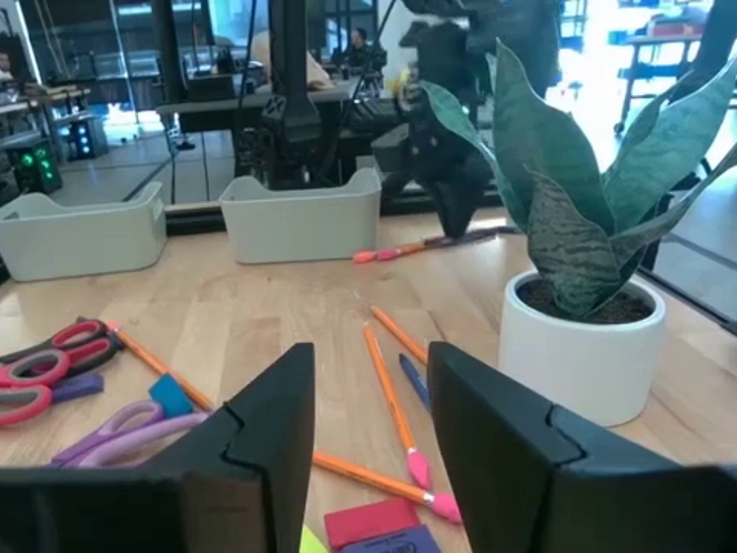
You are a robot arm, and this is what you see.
From the camera's viewpoint, the farther of the point at <436, 489> and the point at <441, 366> is the point at <436, 489>.
The z-distance from the camera to the point at <99, 260> is 22.8 inches.
From the lens, the point at <733, 232> is about 119.3 inches away.
From where the picture was taken, the point at <469, 288> is about 20.5 inches away.
In this image, the depth of the point at <611, 304> is roughly 13.3 inches.
